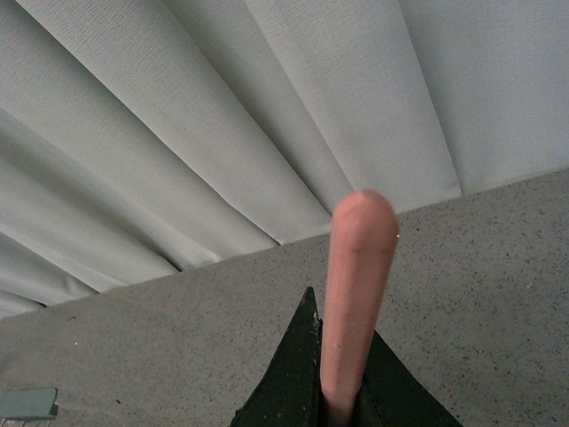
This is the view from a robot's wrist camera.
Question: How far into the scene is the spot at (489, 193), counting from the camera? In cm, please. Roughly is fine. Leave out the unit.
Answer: 35

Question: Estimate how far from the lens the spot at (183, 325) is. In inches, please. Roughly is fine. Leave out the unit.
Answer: 19

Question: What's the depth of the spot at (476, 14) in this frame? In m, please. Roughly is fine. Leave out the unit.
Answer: 0.25

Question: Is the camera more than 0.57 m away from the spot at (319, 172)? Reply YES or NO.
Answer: NO

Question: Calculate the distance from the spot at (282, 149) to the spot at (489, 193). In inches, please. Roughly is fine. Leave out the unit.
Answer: 8

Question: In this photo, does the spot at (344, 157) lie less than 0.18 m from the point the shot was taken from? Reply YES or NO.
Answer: NO

